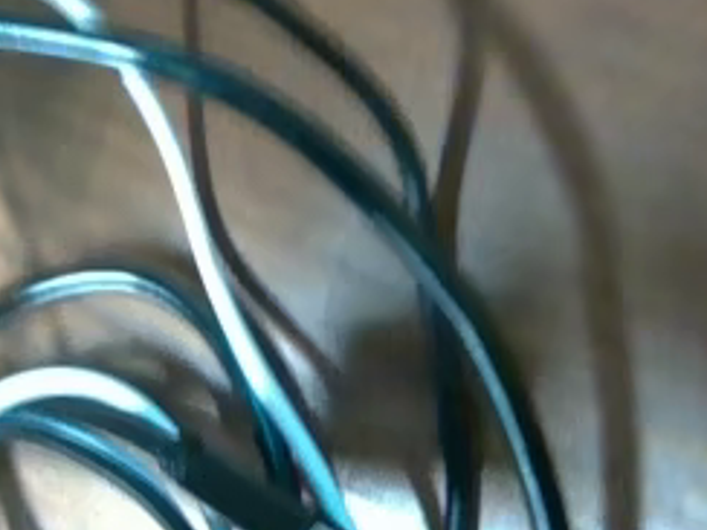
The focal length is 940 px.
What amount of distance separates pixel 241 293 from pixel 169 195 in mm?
21

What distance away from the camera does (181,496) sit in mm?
142

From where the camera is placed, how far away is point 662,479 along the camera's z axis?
4.66 inches

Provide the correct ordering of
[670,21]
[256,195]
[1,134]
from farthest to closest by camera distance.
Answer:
[1,134]
[256,195]
[670,21]

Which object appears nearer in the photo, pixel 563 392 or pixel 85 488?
pixel 563 392

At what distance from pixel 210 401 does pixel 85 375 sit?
0.024 meters

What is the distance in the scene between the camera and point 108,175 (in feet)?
0.518

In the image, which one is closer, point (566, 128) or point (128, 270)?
point (566, 128)

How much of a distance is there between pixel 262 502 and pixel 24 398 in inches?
2.02

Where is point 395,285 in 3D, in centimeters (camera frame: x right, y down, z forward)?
(0.5, 0.3, 13.4)

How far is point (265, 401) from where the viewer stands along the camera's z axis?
0.142 metres

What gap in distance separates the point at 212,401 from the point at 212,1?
0.064m

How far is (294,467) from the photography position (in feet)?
0.457

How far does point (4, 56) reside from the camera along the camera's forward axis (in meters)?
0.170

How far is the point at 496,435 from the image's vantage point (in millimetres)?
127

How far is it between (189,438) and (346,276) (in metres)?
0.036

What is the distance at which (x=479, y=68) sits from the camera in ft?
0.425

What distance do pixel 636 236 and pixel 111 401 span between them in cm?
8.5

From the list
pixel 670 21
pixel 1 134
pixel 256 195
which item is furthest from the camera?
pixel 1 134

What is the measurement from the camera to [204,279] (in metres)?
0.147

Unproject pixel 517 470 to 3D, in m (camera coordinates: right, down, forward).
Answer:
(0.021, 0.027, 0.126)

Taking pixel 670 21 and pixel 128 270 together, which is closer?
pixel 670 21

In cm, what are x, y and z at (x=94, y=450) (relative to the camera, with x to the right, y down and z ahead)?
(-4.3, 3.1, 15.1)
